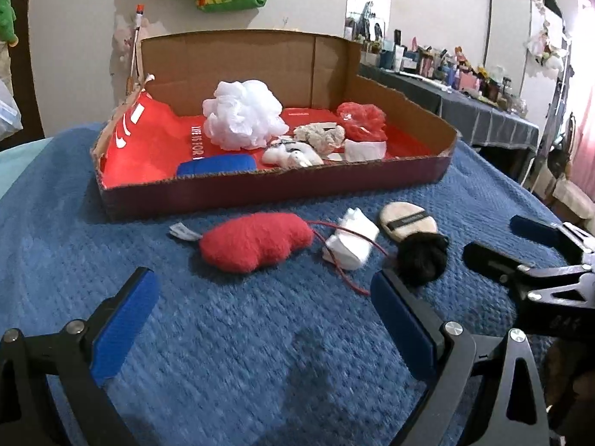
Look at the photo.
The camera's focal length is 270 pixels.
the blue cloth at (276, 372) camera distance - 11cm.
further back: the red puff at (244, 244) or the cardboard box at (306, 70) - The cardboard box.
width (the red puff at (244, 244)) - 3cm.
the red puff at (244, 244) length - 7cm.
